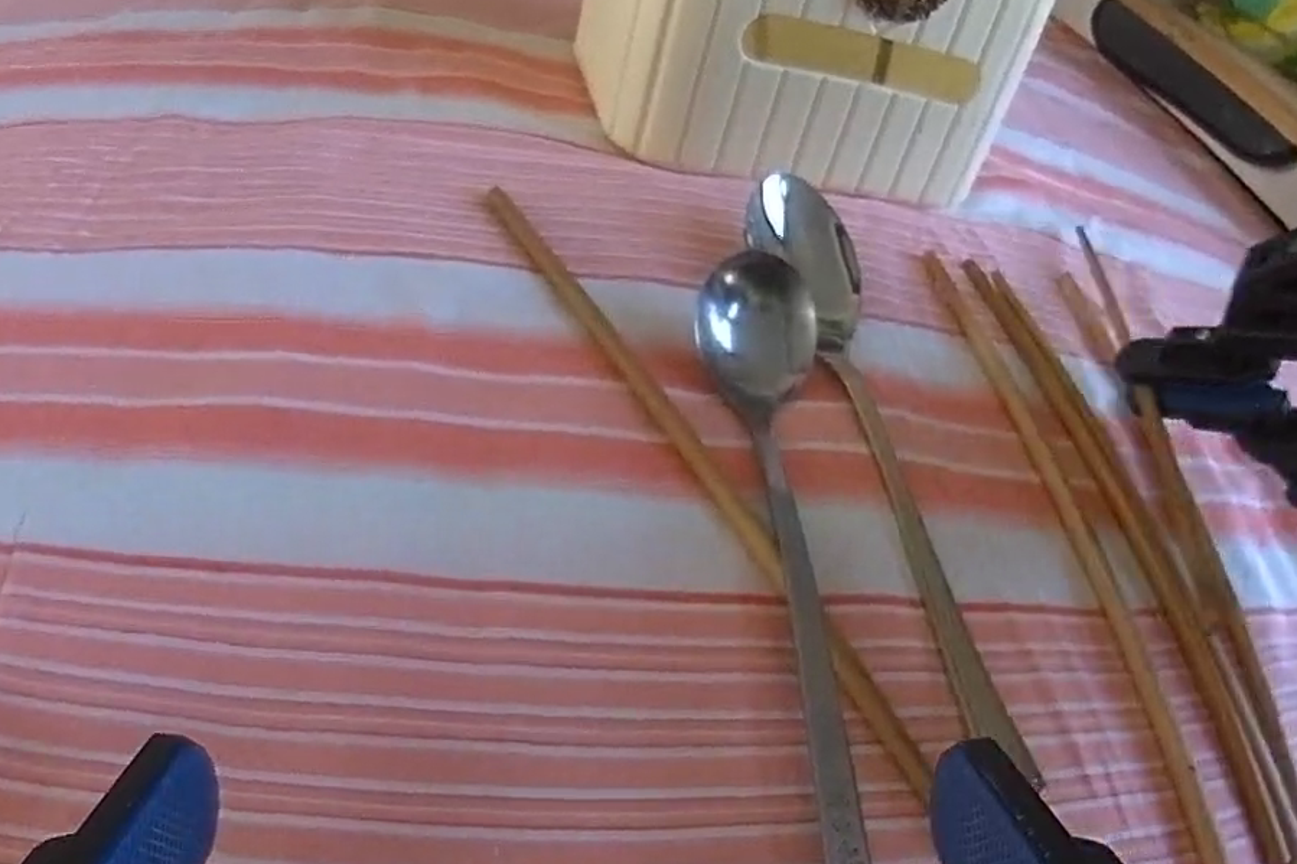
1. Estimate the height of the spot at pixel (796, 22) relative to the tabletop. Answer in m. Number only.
0.064
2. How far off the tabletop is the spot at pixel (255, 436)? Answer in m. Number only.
0.000
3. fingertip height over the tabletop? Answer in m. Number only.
0.030
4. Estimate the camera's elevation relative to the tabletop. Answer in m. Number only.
0.151
